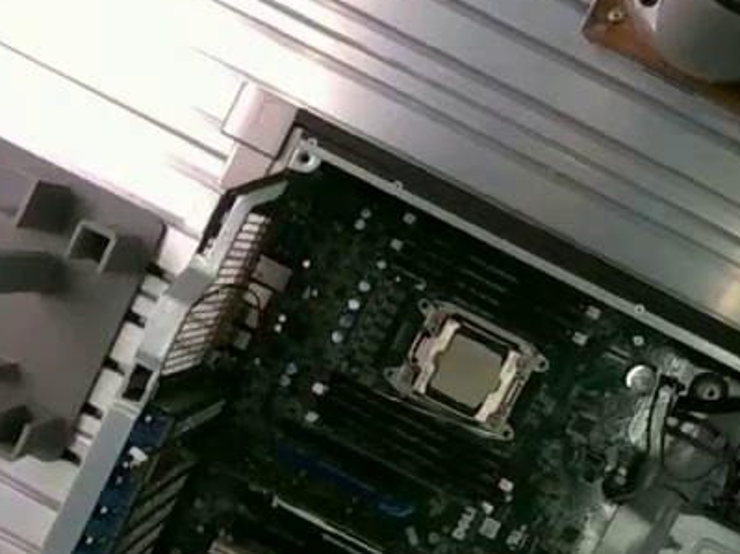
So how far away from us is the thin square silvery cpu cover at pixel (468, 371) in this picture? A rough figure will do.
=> about 526 millimeters
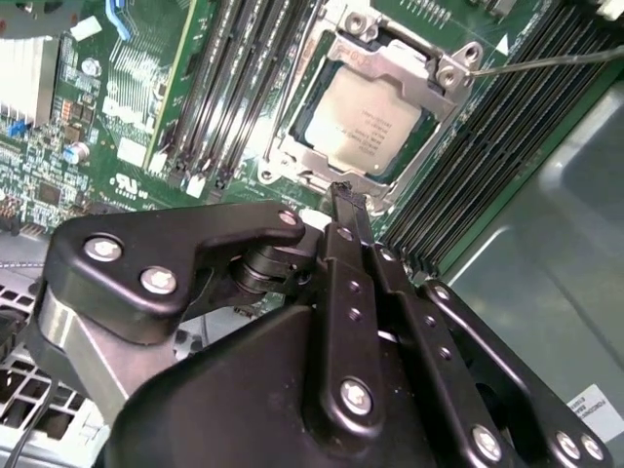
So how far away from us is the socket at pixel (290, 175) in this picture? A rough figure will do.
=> about 194 millimeters
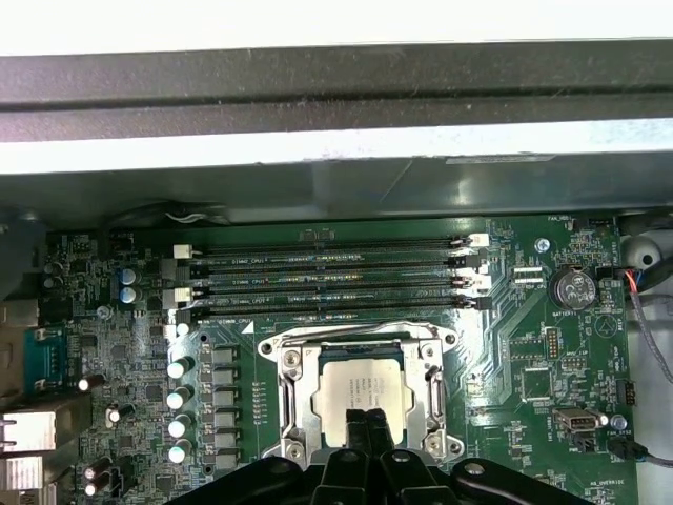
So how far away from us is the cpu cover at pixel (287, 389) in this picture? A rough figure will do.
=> about 207 millimeters
